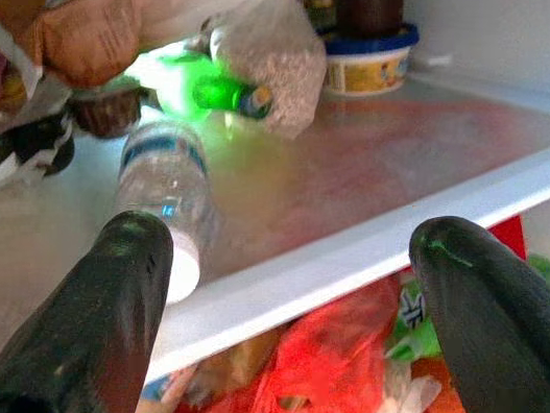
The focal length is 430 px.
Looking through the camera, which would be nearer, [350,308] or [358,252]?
[358,252]

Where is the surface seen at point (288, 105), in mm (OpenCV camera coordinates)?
(11, -85, 366)

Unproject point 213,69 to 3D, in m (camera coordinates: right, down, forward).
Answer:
(-0.058, -0.128, 0.403)

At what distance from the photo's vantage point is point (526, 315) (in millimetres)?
64

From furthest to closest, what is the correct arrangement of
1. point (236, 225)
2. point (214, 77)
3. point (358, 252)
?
point (214, 77) > point (236, 225) > point (358, 252)

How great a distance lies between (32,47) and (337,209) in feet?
0.829

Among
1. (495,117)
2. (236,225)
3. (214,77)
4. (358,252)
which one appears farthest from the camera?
(214,77)

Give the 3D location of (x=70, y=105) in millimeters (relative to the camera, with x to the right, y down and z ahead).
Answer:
(-180, -88, 375)

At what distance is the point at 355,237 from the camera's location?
21.0 cm

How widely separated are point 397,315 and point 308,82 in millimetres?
206

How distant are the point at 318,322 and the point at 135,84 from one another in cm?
27.3

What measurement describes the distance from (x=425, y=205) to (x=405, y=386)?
135mm

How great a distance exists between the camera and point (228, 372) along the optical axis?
296 mm

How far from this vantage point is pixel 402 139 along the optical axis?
12.45 inches

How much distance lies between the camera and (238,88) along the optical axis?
1.219 feet

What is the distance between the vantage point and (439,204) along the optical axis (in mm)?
231

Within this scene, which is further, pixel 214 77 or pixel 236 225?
pixel 214 77

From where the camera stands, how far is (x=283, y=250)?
0.212 meters

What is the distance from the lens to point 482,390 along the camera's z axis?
0.074 metres

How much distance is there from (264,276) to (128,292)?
120mm

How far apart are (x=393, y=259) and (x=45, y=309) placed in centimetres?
16.1

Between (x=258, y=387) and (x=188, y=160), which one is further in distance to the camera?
(x=258, y=387)

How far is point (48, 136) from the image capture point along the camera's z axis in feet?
1.082
